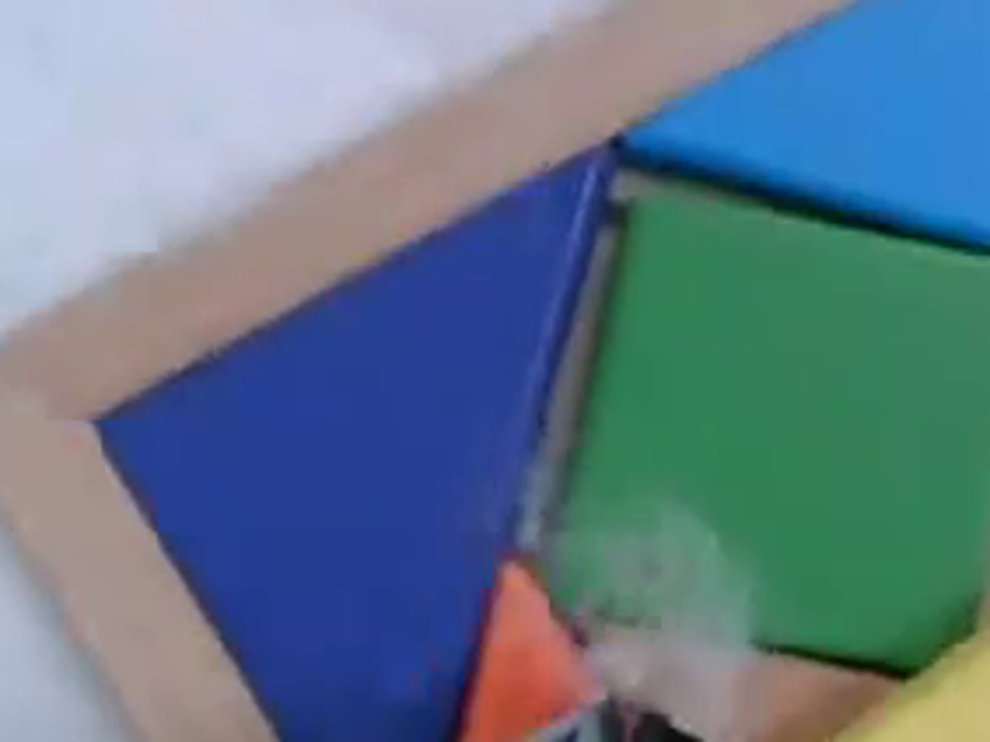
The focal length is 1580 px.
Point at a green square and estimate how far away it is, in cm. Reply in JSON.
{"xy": [806, 379], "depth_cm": 12.9}
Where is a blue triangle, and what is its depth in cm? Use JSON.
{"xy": [907, 110], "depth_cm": 13.0}
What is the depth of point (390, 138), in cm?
13.1
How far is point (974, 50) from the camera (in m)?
0.13
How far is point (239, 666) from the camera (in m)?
0.13
